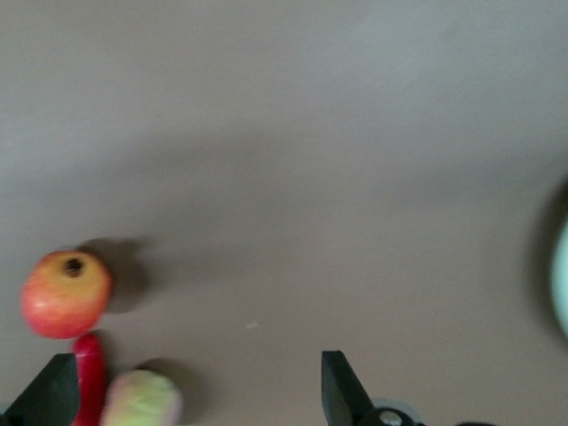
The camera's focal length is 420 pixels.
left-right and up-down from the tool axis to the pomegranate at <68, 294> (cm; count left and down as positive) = 12.8, 3.9
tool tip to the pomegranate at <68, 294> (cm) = 23.9
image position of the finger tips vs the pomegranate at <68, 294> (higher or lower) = lower
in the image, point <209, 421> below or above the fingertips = below
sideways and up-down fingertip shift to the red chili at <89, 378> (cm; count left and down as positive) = 12.6, 13.9
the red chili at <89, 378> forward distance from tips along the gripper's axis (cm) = 23.8
